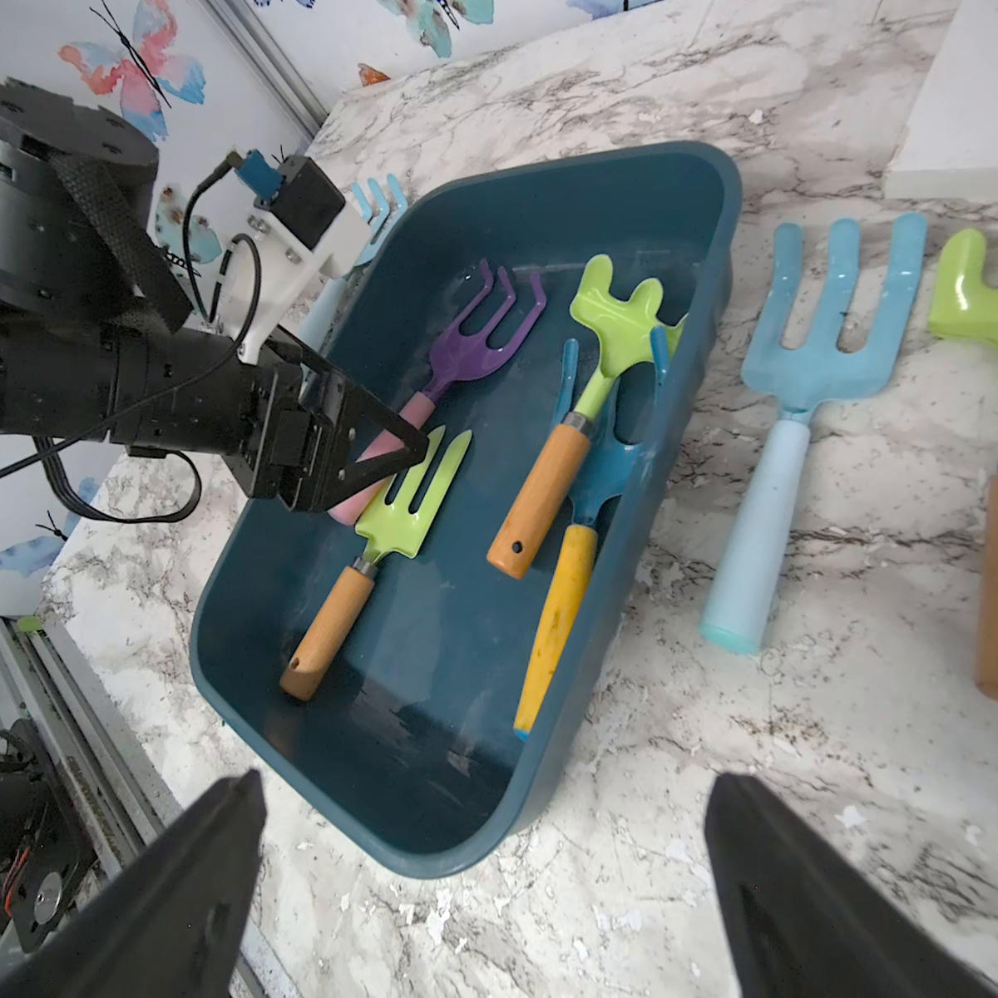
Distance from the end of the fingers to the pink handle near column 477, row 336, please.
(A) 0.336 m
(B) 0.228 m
(A)
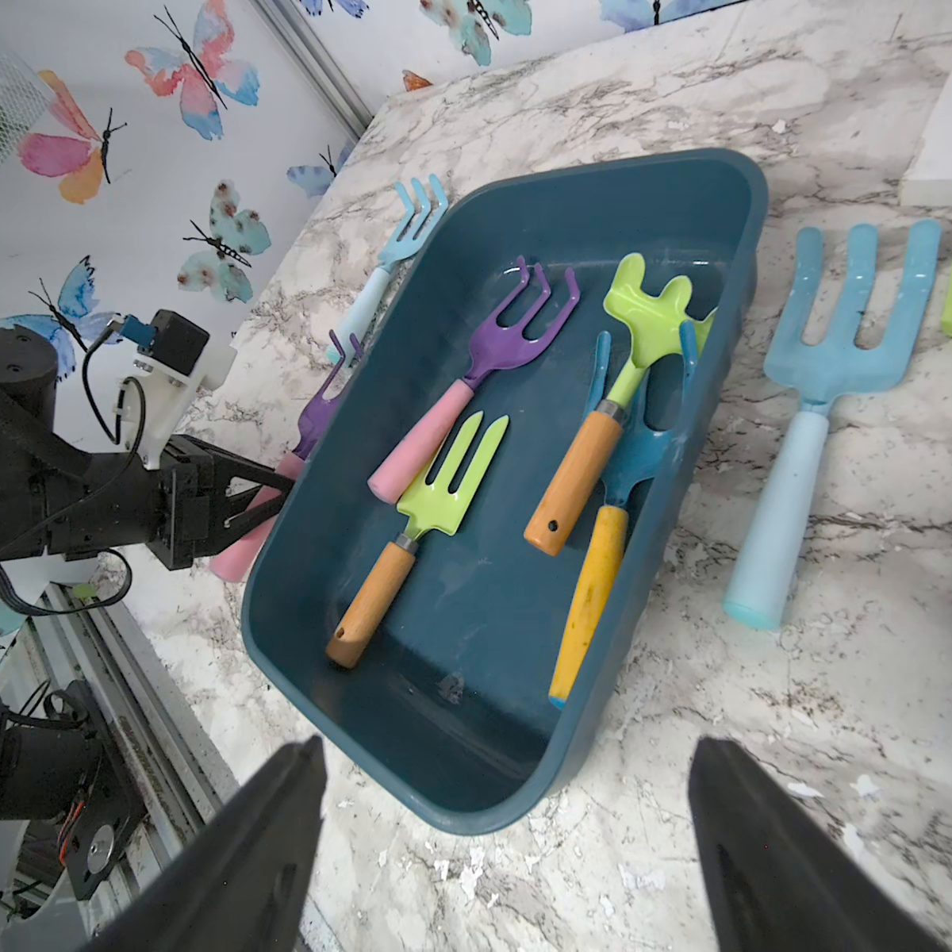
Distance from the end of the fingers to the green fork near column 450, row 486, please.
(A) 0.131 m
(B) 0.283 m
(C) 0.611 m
(B)
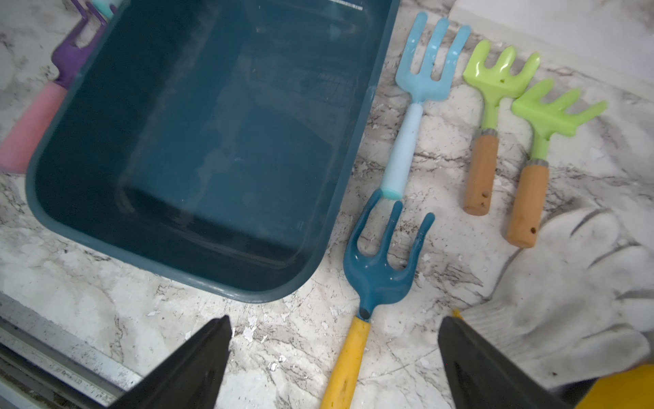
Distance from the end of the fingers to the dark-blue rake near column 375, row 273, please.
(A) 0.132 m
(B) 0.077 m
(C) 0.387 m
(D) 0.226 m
(A)
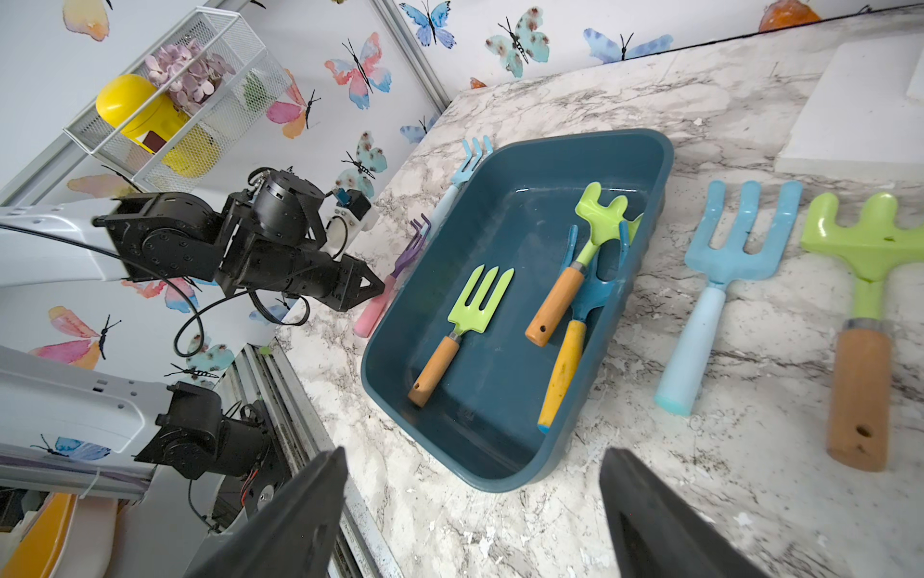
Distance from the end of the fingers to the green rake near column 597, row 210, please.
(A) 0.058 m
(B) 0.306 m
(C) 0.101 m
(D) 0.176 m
(B)
